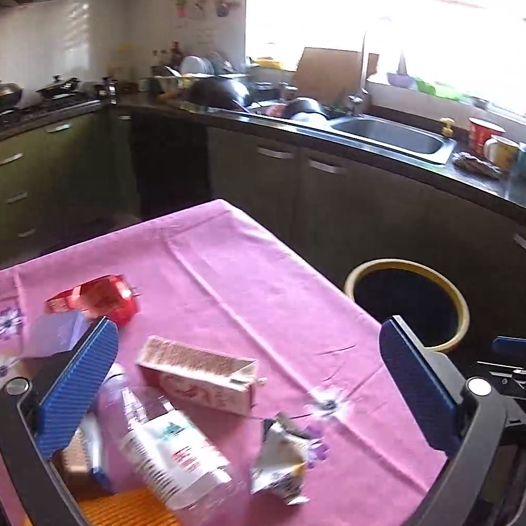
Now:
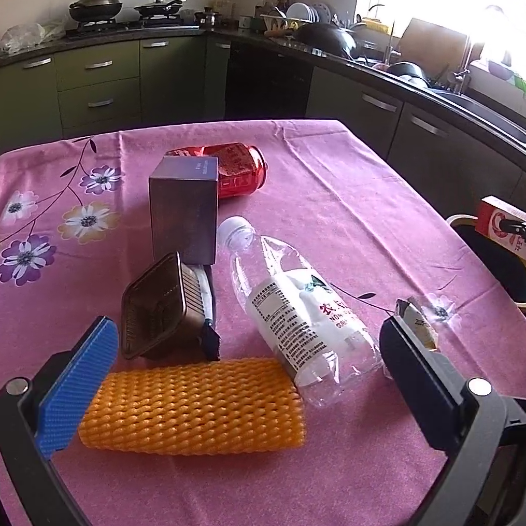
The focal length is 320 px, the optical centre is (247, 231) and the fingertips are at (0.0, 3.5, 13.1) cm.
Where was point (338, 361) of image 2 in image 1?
[194, 497]
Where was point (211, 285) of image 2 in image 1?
[100, 429]
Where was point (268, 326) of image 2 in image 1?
[138, 470]
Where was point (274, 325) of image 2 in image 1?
[140, 471]
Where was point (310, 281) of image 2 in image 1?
[167, 428]
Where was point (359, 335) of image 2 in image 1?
[210, 475]
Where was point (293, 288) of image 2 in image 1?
[151, 439]
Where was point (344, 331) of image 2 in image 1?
[195, 474]
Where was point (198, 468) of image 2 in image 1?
out of view
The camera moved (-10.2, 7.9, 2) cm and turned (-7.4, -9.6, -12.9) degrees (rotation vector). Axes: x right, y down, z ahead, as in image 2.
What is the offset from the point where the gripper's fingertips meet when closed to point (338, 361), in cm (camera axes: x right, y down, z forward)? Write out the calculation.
Match in image 1: (194, 497)
Lens distortion: too large to triangulate
Estimated depth ≈ 17.4 cm
Right of the camera ≈ 5.4 cm
Down from the camera ≈ 7.7 cm
Offset = (right, down, depth) - fingertips = (5.4, 7.7, 17.4) - (0.0, 3.5, 13.1) = (5.4, 4.2, 4.3) cm
Would closing now pinch that exact spot? no
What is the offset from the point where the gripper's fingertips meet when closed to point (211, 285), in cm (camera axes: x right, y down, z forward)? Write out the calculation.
Match in image 1: (100, 429)
Lens distortion: too large to triangulate
Estimated depth ≈ 26.0 cm
Right of the camera = (x - centre x) × depth / focal length = (211 - 247) × 26.0 / 320 = -2.9 cm
Down from the camera = (y - centre y) × depth / focal length = (285 - 231) × 26.0 / 320 = 4.4 cm
Offset = (right, down, depth) - fingertips = (-2.9, 4.4, 26.0) - (0.0, 3.5, 13.1) = (-2.9, 0.9, 12.9) cm
Would closing now pinch that exact spot? no
